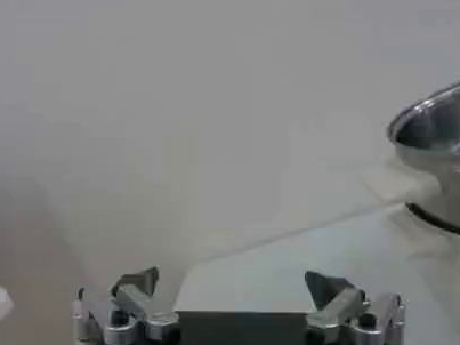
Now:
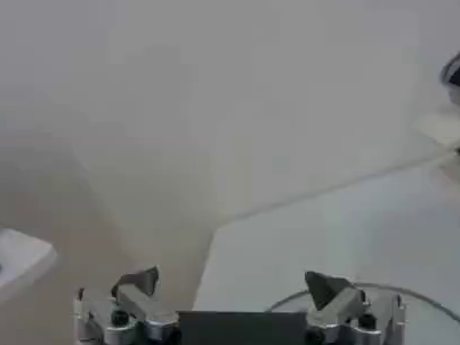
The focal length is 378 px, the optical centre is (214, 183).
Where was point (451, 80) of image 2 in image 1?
[397, 135]
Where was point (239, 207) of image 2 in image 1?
[210, 248]
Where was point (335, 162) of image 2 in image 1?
[303, 205]
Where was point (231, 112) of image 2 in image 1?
[201, 155]
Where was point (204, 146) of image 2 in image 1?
[175, 188]
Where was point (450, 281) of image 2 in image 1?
[406, 331]
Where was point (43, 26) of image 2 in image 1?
[18, 69]
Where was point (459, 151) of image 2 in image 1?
[407, 203]
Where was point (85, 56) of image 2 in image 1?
[58, 98]
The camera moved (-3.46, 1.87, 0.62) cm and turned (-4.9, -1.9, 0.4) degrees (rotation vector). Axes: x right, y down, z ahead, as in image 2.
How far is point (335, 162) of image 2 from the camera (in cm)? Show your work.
In image 1: (303, 205)
Lens distortion: small
Corrected for the turn = (303, 205) rotated by (4.9, 1.9, -0.4) degrees = (316, 172)
Disparity in x = 316 - 335 = -19 px
Pixels from centre = 316 - 214 = 102 px
Depth = (focal length · move right - pixels from centre · move ahead) / disparity = (378 · (-3.46) - 102 · 0.62) / (-19) = (-1307.88 - 63.24) / (-19) = -1371.12 / (-19) = 72.2 cm
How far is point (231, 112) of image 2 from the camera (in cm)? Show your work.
In image 1: (201, 155)
Lens distortion: small
Corrected for the turn = (201, 155) rotated by (4.9, 1.9, -0.4) degrees = (213, 122)
Disparity in x = 213 - 231 = -18 px
Pixels from centre = 213 - 214 = -1 px
Depth = (focal length · move right - pixels from centre · move ahead) / disparity = (378 · (-3.46) - (-1) · 0.62) / (-18) = (-1307.88 - (-0.62)) / (-18) = -1307.26 / (-18) = 72.6 cm
